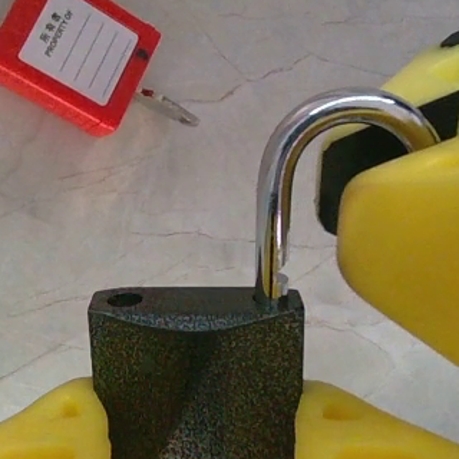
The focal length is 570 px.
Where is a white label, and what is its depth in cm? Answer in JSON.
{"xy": [83, 48], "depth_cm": 17.6}
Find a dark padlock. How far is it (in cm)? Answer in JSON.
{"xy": [195, 363], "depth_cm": 8.0}
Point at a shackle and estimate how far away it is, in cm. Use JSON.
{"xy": [347, 105], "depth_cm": 7.6}
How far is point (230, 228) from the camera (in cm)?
22.3
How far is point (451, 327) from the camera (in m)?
0.063
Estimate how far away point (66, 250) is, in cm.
19.4
